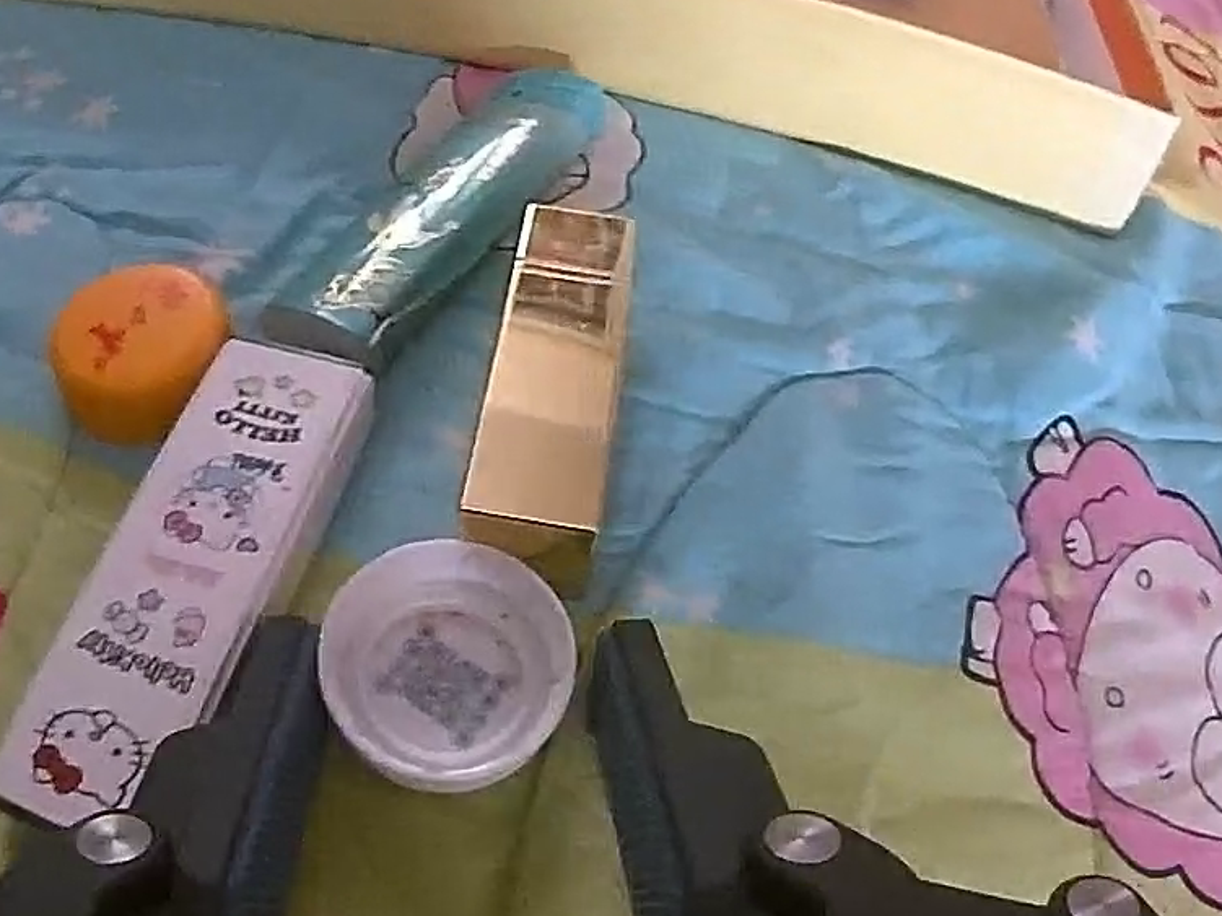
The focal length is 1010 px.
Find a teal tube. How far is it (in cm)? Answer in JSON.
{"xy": [472, 210], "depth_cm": 16.9}
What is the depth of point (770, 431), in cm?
15.3
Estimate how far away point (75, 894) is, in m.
0.068
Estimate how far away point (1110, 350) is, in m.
0.164
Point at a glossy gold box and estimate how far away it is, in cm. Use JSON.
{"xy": [550, 394], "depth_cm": 13.6}
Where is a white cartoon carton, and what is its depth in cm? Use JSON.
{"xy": [204, 568], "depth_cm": 12.5}
